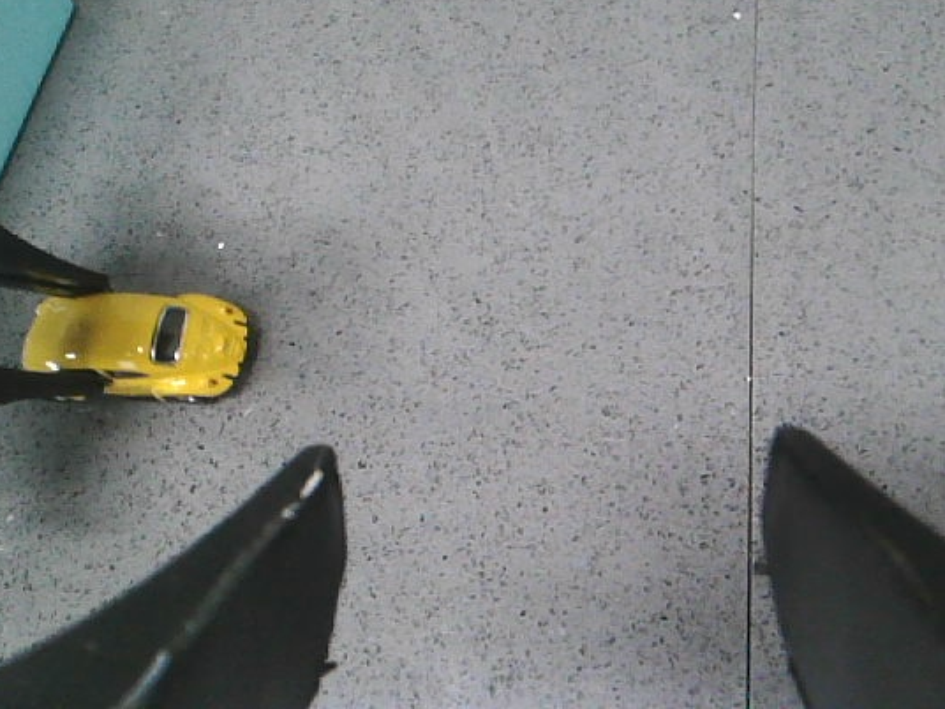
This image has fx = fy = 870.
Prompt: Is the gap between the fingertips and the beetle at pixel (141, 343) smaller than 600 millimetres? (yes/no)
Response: yes

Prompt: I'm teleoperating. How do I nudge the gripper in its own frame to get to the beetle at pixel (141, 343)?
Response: left by 175 millimetres, down by 89 millimetres, forward by 233 millimetres

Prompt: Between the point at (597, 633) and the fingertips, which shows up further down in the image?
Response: the point at (597, 633)

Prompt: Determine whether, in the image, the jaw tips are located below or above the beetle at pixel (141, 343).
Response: below

